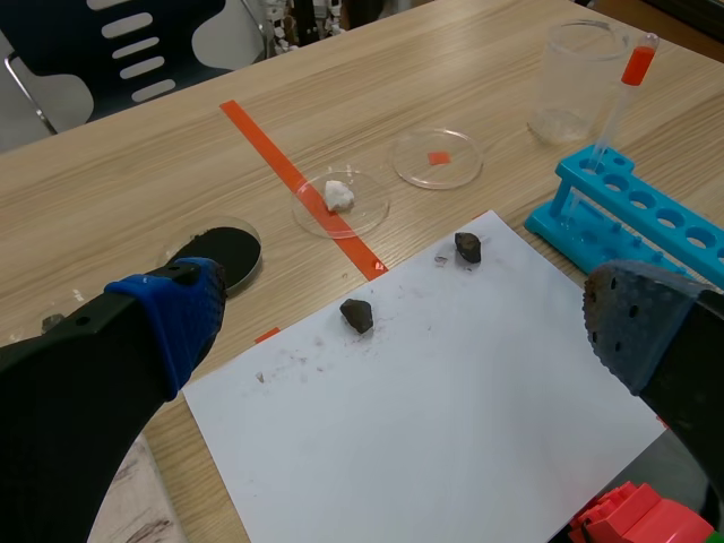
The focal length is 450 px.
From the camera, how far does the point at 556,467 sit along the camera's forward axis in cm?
27.5

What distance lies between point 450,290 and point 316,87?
338 mm

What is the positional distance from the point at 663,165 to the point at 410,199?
0.26 m

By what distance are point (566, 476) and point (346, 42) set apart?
0.59m

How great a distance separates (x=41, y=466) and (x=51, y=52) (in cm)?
112.9

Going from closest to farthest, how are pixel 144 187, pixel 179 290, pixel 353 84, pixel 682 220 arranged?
pixel 179 290, pixel 682 220, pixel 144 187, pixel 353 84

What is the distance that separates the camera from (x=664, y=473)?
0.891 ft

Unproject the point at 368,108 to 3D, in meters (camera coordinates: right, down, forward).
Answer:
(0.002, -0.201, 0.518)

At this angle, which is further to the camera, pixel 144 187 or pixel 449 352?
pixel 144 187

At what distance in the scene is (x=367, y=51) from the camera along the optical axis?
60.0cm

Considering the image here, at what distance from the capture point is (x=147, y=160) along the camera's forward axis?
476 mm

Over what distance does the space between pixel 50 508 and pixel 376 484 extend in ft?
0.76

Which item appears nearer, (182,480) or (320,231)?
(182,480)

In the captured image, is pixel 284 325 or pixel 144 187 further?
pixel 144 187

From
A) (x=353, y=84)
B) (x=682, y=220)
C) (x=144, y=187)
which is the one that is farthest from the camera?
(x=353, y=84)

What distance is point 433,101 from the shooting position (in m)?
0.52

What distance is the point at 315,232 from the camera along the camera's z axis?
40.2cm

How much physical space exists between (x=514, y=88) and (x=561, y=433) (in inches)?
16.39

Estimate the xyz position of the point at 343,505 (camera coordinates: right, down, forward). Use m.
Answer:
(-0.014, 0.136, 0.267)

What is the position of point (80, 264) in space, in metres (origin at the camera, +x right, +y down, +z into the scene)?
(-0.253, -0.014, 0.391)

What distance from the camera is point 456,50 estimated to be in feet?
1.95

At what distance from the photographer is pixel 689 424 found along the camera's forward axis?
0.08 metres

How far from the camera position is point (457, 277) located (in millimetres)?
365
